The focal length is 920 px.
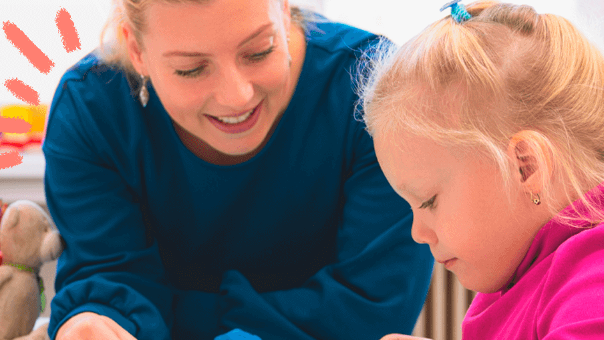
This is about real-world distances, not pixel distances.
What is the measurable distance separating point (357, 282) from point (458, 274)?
0.69 ft

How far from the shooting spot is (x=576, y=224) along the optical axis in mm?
730

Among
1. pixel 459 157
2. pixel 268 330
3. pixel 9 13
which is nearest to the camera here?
pixel 459 157

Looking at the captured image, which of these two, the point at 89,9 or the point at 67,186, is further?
the point at 89,9

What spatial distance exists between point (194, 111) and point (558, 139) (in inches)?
15.8

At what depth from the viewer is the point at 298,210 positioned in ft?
3.62

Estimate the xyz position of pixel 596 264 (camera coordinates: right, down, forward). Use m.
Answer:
(0.21, 0.07, 0.67)

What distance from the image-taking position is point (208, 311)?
1065 millimetres

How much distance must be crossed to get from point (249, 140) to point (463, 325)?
1.09 feet

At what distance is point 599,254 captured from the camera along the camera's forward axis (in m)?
0.68

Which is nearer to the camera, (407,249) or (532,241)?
(532,241)

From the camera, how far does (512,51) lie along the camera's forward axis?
76cm

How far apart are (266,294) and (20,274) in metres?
0.29

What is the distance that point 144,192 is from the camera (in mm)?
1100

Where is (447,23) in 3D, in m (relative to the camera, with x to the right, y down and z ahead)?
(0.12, -0.12, 0.80)

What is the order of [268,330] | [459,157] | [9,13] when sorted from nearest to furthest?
[459,157], [268,330], [9,13]

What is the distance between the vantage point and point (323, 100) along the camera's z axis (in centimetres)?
108

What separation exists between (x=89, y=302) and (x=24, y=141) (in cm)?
117

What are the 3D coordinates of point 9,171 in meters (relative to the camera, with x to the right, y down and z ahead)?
(-0.61, 0.00, 1.89)

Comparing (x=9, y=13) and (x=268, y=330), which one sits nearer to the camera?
(x=268, y=330)

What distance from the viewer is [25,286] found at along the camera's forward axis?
1.01m

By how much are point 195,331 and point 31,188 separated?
0.97m

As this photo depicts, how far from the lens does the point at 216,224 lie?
3.65ft
